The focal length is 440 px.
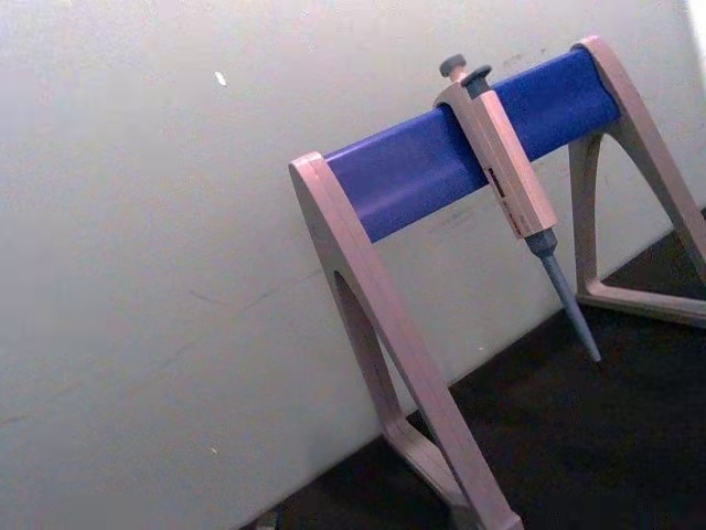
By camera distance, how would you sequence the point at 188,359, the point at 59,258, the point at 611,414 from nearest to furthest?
the point at 611,414 → the point at 59,258 → the point at 188,359

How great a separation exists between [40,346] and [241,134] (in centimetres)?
23.0

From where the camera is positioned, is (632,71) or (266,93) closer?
(266,93)

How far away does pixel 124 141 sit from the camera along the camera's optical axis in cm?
32.0

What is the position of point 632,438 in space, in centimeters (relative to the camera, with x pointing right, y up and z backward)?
(17.2, -11.1, -26.6)

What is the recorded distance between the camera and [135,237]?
340 millimetres

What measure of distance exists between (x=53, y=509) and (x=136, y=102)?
0.352m

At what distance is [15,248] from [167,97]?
15.7cm

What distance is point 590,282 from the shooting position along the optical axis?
1.258ft

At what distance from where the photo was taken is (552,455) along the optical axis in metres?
0.282

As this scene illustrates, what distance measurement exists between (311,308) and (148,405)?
166mm

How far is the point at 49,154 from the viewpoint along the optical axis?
0.306 meters

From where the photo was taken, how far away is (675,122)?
48.5 centimetres

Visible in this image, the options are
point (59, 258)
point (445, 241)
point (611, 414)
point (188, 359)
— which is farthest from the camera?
point (445, 241)

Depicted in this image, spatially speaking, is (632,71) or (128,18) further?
(632,71)

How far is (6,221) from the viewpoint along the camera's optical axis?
0.309m

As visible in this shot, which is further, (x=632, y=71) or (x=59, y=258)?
(x=632, y=71)

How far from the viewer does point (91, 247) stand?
331 mm

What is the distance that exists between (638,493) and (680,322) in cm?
15.6

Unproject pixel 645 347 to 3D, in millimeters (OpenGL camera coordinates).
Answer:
(223, -68, -330)

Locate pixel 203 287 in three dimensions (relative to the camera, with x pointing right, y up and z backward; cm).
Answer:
(-12.8, -2.5, -36.8)

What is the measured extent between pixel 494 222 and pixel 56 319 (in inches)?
15.67

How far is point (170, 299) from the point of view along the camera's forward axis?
36.2 cm
